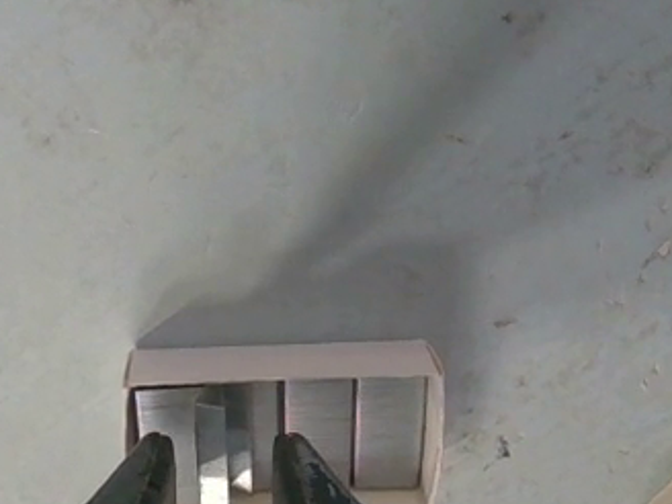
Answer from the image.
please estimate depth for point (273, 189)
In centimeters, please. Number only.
15.0
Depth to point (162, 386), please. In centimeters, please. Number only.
15.5
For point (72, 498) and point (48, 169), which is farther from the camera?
point (72, 498)
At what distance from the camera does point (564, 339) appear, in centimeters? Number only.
16.8
